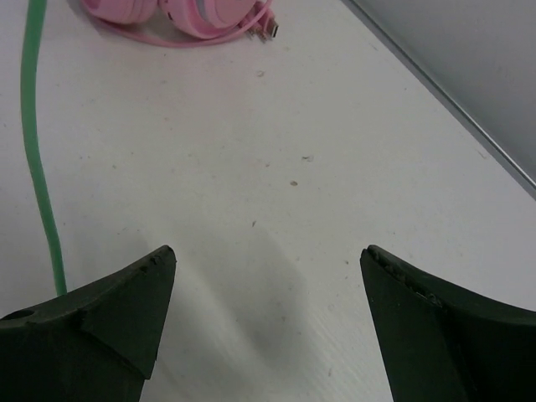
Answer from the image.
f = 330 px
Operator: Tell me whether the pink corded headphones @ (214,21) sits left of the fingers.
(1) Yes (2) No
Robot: (1) Yes
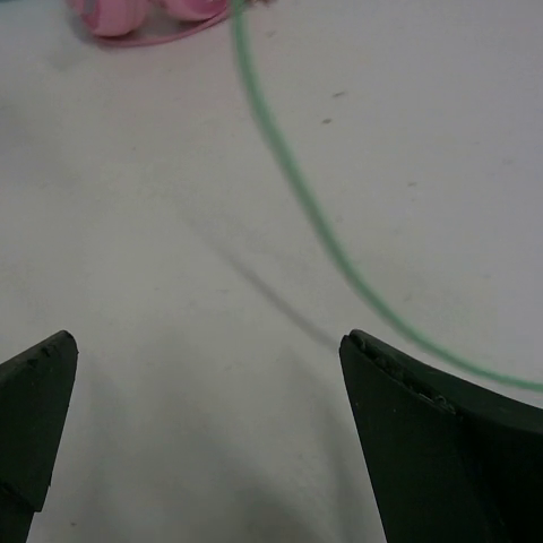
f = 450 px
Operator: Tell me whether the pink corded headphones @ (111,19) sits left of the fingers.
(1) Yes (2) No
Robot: (1) Yes
